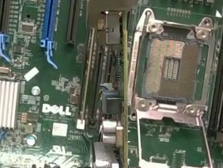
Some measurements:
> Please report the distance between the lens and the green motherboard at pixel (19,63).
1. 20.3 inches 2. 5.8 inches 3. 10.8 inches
3
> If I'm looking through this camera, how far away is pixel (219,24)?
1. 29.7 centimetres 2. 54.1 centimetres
1
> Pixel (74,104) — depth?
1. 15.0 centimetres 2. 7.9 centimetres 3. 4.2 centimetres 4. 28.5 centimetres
4
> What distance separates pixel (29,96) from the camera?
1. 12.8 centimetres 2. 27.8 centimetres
2
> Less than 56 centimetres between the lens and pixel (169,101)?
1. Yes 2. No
1
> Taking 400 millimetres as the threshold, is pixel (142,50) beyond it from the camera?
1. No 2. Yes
1
